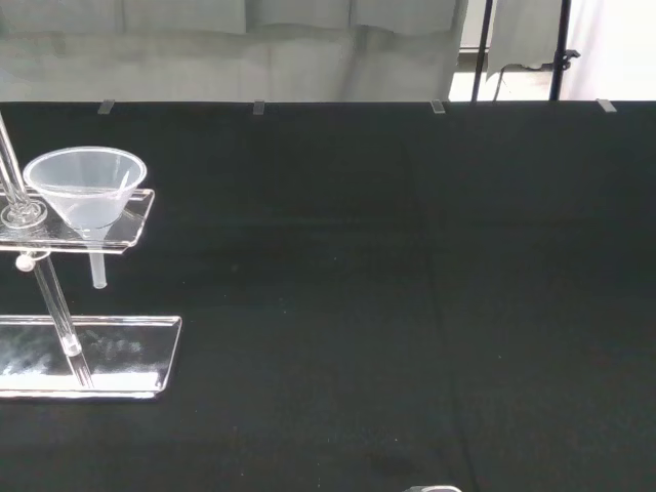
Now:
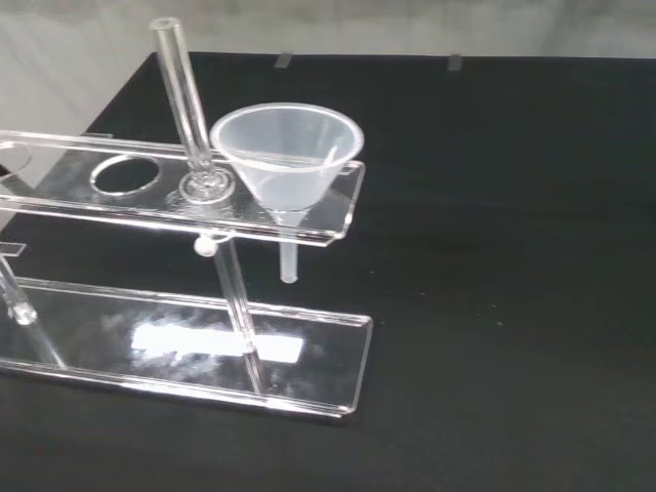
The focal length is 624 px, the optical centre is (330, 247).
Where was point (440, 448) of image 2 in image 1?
[233, 408]
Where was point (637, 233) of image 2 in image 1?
[389, 238]
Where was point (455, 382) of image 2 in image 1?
[247, 359]
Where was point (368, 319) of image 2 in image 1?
[178, 318]
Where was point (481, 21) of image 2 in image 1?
[283, 73]
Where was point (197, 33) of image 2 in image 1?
[23, 82]
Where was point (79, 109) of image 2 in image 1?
out of view
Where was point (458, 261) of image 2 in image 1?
[255, 269]
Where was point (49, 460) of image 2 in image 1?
out of view
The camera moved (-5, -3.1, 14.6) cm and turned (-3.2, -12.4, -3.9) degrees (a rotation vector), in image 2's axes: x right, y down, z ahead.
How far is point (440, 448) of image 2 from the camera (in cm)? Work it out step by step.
Same point in image 1: (233, 408)
Lens distortion: small
With the camera's turn undone = (233, 408) rotated by (3.2, 12.4, 3.9) degrees = (360, 367)
Disparity in y = 367 - 448 = -81 px
Pixels from centre = 367 - 247 = 120 px
Depth = (focal length * move down - pixels from centre * move ahead) / disparity = (624 * (-3.1) - 120 * 14.6) / (-81) = (-1934.4 - 1752) / (-81) = -3686.4 / (-81) = 45.5 cm
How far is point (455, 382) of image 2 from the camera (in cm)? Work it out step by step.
Same point in image 1: (247, 359)
Lens distortion: small
With the camera's turn undone = (247, 359) rotated by (3.2, 12.4, 3.9) degrees = (377, 321)
Disparity in x = 377 - 455 = -78 px
Pixels from centre = 377 - 330 = 47 px
Depth = (focal length * move right - pixels from centre * move ahead) / disparity = (624 * (-5) - 47 * 14.6) / (-78) = (-3120 - 686.2) / (-78) = -3806.2 / (-78) = 48.8 cm
